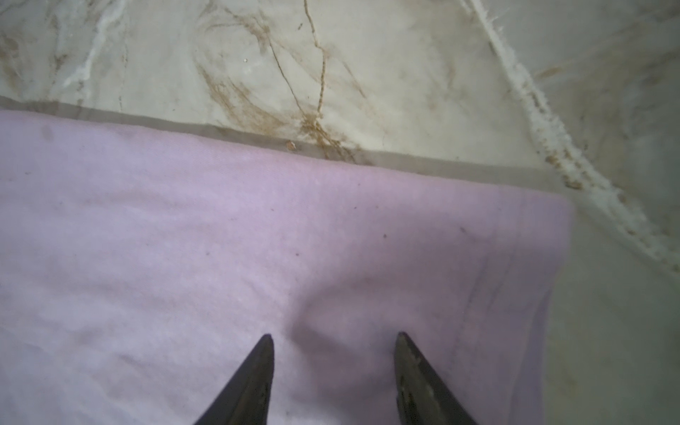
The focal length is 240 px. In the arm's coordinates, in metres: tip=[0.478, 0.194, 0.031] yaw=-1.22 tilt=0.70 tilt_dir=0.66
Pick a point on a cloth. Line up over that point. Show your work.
Cloth: at (178, 245)
Spot straight below the gripper: (336, 340)
Gap right in the image ≈ -0.080 m
Gap up in the image ≈ 0.039 m
Image right, in the arm's axes = (cos(yaw), sin(yaw)) = (cos(-1.22), sin(-1.22)) = (0.344, -0.939)
Image up, in the arm's axes = (-sin(yaw), cos(yaw)) = (0.939, 0.344)
Move = gap right * image right + gap up * image up = -0.080 * (0.344, -0.939) + 0.039 * (0.939, 0.344) = (0.009, 0.089) m
New position = tip + move = (0.478, 0.194) + (0.009, 0.089) = (0.487, 0.283) m
Length of the move = sqrt(0.009^2 + 0.089^2) = 0.089 m
Lined up before the move (within 0.02 m)? 0.089 >= 0.02, so no
